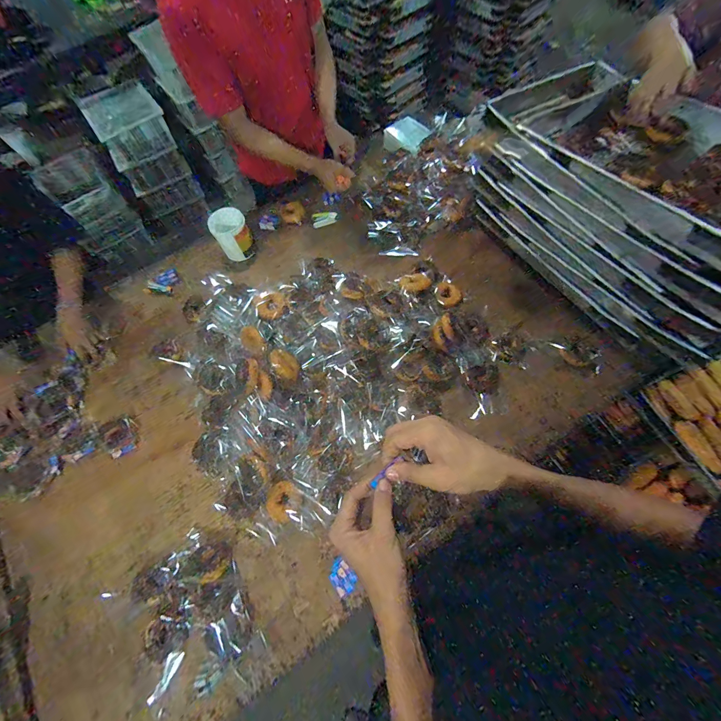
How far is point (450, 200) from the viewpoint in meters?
0.999

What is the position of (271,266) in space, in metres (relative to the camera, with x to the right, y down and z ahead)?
(-0.294, -0.309, 1.109)

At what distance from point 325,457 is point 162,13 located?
1119 mm

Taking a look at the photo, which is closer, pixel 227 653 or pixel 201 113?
pixel 227 653

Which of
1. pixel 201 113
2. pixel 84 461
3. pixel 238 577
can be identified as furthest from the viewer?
pixel 201 113

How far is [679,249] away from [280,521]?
955 mm

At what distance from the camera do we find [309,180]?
1060 mm

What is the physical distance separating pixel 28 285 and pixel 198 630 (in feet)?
3.095

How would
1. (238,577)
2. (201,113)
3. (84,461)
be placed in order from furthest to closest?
(201,113), (84,461), (238,577)

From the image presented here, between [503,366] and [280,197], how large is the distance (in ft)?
2.794

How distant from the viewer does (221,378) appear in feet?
2.944

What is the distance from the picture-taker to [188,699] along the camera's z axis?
664 millimetres

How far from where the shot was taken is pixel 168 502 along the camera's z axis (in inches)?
31.96

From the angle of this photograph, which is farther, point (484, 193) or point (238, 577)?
point (484, 193)

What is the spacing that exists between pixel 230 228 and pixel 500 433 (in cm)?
95.8

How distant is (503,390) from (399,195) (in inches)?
26.18

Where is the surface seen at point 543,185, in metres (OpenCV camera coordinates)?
(0.418, -0.402, 0.774)

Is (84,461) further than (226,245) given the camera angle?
No

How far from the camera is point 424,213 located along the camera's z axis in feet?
3.415

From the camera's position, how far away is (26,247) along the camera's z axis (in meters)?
0.893

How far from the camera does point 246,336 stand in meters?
0.876

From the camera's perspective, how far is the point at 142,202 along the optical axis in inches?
39.97

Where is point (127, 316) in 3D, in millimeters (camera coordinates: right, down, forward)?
(-699, -131, 1014)
